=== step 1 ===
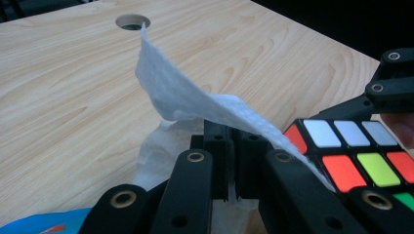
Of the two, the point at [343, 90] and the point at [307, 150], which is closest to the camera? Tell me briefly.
The point at [307, 150], by the look of it.

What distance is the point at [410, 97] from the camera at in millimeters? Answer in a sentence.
It's 105 mm away.

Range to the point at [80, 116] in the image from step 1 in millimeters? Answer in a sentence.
Its depth is about 195 mm.

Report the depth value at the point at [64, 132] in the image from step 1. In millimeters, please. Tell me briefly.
Estimated at 183 mm.

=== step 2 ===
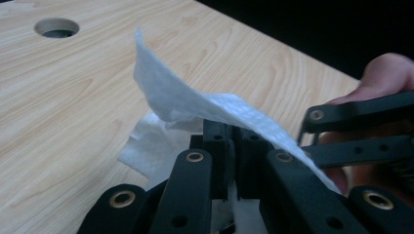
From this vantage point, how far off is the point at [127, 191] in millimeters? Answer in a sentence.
The point at [127, 191] sits about 60 mm away.

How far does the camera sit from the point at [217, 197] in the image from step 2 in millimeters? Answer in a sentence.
It's 79 mm away.

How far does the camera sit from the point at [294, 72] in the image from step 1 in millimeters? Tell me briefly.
Maybe 293 mm.

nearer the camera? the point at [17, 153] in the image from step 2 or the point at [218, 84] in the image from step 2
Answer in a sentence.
The point at [17, 153] in the image from step 2 is closer.

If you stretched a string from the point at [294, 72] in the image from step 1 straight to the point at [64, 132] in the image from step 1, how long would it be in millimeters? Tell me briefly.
Roughly 279 mm.

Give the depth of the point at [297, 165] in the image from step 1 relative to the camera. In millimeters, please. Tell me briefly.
About 67 mm.

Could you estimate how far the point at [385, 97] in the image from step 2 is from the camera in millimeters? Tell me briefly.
About 100 mm.

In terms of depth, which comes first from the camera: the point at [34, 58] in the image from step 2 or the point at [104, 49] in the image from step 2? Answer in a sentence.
That would be the point at [34, 58] in the image from step 2.

